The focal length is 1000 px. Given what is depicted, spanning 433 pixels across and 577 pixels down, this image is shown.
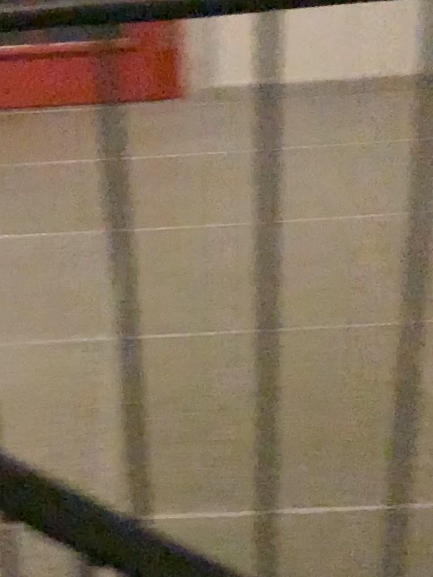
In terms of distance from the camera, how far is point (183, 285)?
2.57 meters

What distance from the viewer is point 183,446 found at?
1873 millimetres

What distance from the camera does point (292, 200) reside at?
122 inches

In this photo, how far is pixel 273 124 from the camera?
3.61m

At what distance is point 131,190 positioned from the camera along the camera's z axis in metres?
3.24

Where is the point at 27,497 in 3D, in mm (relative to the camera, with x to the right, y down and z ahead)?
(-139, 154, 723)

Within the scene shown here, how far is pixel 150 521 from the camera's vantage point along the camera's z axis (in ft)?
5.36

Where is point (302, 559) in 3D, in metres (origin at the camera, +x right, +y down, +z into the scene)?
(0.14, 0.44, 1.61)

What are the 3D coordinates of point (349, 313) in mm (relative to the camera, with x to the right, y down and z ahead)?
(316, 62, 2427)

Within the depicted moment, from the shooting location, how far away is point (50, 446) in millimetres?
1864

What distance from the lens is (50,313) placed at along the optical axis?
7.94ft

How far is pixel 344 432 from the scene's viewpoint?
1.93 meters
